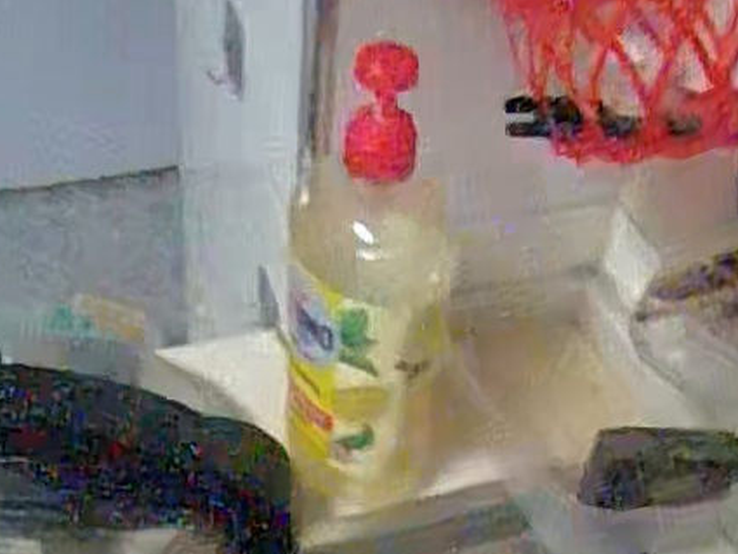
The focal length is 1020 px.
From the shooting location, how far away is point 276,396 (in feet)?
2.44

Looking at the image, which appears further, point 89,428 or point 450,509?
point 450,509

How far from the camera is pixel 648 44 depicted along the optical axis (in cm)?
47.5

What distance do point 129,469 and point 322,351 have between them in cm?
12.3

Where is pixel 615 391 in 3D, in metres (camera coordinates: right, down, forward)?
(0.143, 0.066, 0.590)

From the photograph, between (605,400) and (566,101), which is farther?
(605,400)

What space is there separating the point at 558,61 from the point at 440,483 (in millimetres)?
254

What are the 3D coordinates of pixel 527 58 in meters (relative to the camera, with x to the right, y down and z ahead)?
(0.073, -0.101, 0.469)

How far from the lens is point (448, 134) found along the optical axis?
0.52m

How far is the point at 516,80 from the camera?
0.49 metres

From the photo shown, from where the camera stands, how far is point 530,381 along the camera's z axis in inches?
22.67

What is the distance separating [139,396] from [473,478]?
0.20 meters

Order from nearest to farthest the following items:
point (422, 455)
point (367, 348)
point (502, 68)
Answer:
point (502, 68)
point (367, 348)
point (422, 455)

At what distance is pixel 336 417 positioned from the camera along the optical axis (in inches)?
21.98

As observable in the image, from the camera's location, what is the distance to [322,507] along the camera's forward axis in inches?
23.13

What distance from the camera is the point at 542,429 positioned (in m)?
0.59

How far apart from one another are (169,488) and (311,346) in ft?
0.37

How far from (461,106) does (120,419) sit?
0.24m

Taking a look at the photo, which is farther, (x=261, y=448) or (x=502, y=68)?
(x=261, y=448)

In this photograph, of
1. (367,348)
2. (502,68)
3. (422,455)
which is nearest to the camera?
(502,68)

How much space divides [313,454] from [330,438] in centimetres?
1.6

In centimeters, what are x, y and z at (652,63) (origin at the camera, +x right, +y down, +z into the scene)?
(13.6, -10.2, 48.6)

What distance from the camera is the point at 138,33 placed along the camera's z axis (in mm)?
428
